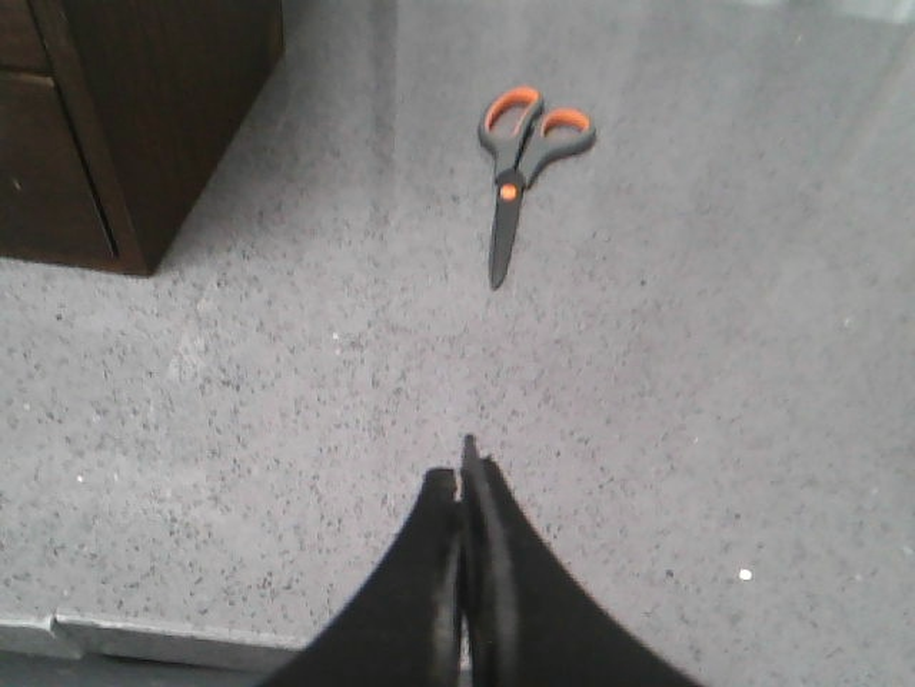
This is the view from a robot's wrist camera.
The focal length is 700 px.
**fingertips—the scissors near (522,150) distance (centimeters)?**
39.2 cm

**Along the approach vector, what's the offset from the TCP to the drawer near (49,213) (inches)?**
9.2 in

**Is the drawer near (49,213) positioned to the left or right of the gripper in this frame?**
left

